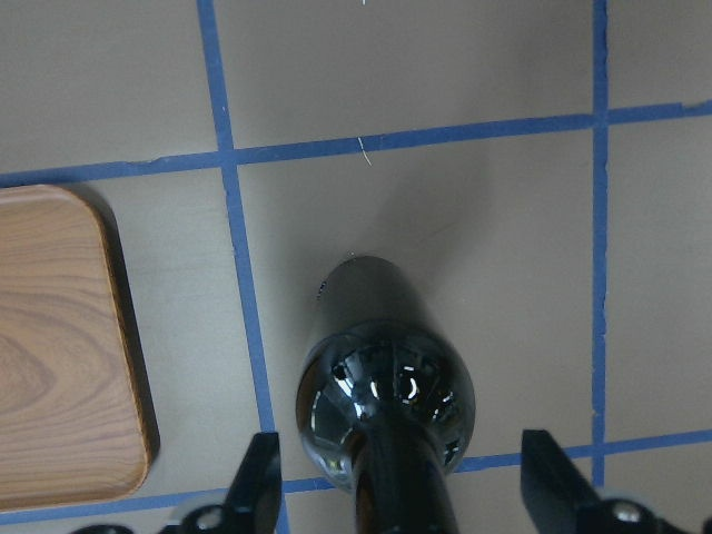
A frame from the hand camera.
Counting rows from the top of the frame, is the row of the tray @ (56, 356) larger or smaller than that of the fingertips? smaller
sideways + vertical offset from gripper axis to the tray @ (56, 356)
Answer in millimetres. 218 millimetres left; 22 millimetres down
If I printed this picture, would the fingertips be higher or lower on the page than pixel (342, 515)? higher
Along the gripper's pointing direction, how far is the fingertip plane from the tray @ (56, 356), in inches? 7.4 inches
